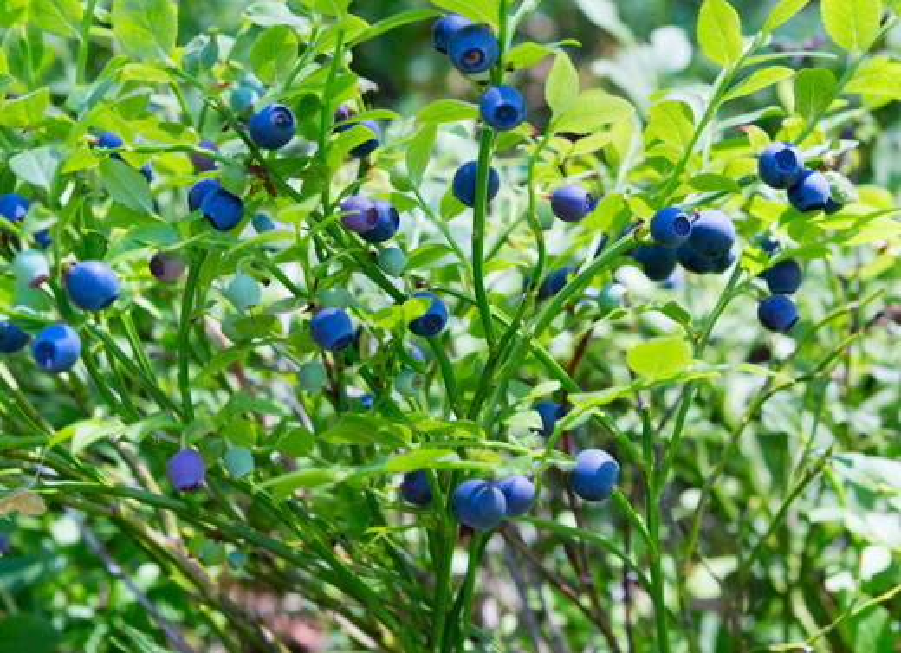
What's the depth of the blueberry at (479, 504) in this frame?
=> 198 mm
The green leaf at (759, 82) is less than 100 mm from camera, true? Answer yes or no.
=> no
Which is more close to camera, the spot at (799, 132) or the spot at (26, 168)?
=> the spot at (26, 168)
Where along the depth axis is the spot at (68, 281), counting from the camera?
=> 188 mm
